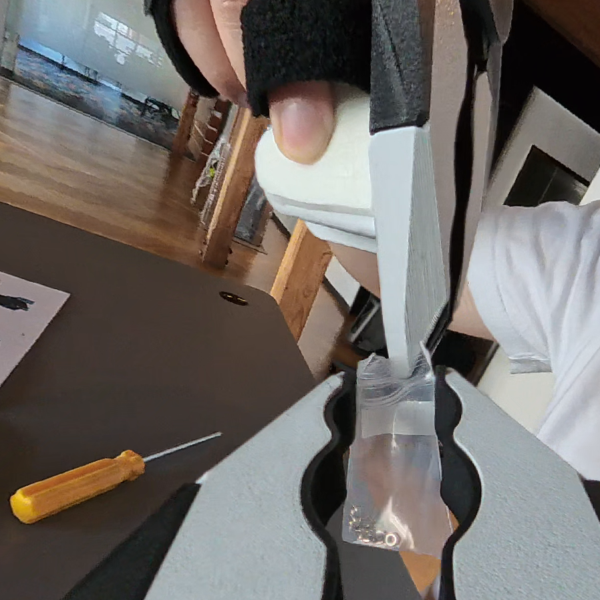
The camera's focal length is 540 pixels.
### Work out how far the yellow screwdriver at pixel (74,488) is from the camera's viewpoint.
Estimated at 27.4 cm.

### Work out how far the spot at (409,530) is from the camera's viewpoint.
Estimated at 14.5 cm.

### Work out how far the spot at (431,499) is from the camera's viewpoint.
Estimated at 14.5 cm.

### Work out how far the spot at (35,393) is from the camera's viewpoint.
Estimated at 36.6 cm.

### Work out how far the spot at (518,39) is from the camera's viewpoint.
Estimated at 502.4 cm.

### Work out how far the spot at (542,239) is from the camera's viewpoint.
Estimated at 38.7 cm.

